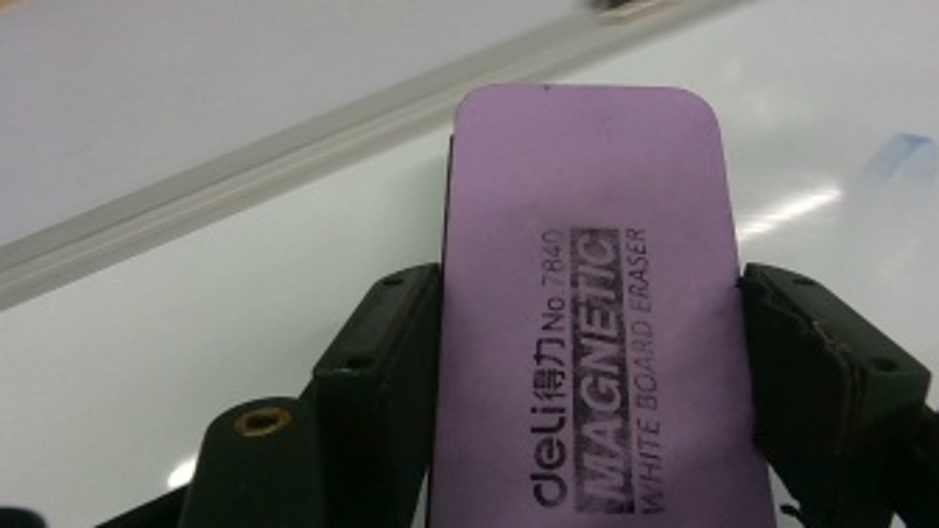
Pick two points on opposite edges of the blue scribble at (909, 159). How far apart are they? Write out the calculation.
True span ≈ 1.4 cm
Edge pixels: (873, 159), (937, 159)
Span in the image = 937 − 873 = 64 px
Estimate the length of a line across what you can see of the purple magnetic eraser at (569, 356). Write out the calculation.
True span ≈ 4.4 cm
Edge pixels: (442, 356), (744, 356)
Span in the image = 744 − 442 = 302 px
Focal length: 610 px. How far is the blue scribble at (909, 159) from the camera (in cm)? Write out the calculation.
Distance from the camera = focal length × true span ÷ span in the image = 610 × 1.4 ÷ 64 = 13.3 cm
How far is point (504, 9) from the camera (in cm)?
17.9
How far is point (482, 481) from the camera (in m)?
0.080
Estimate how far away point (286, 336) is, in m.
0.137
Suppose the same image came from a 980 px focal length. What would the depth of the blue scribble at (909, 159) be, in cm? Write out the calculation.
Distance from the camera = focal length × true span ÷ span in the image = 980 × 1.4 ÷ 64 = 21.4 cm
